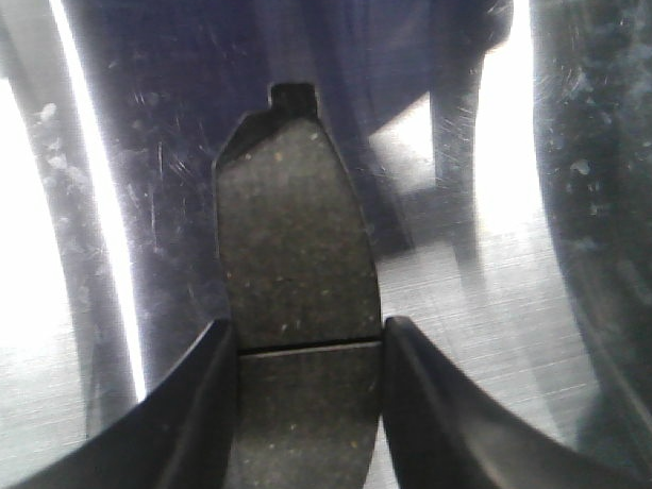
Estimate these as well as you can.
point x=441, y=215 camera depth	29.5 cm.
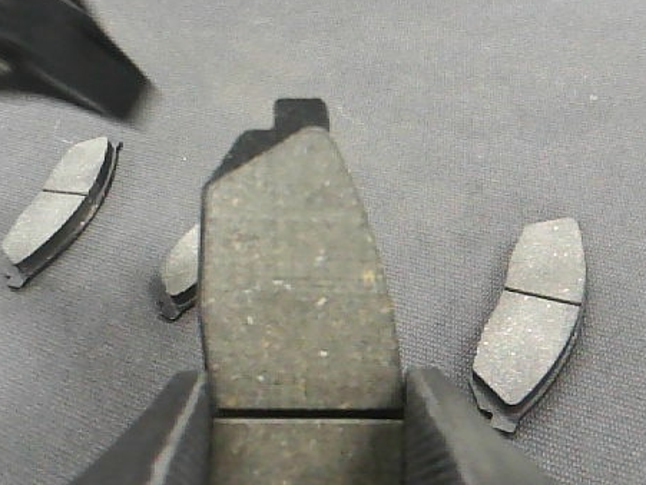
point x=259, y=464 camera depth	11.3 cm.
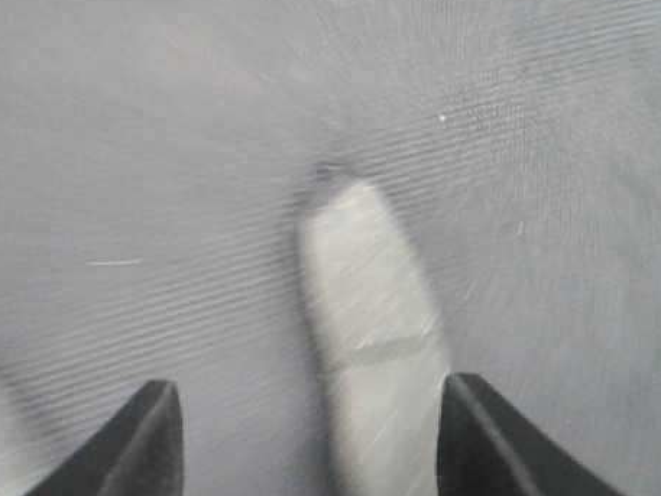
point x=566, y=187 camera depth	24.2 cm.
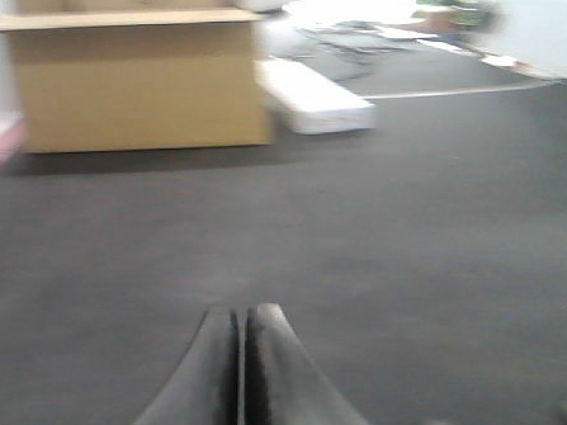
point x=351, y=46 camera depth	215.3 cm.
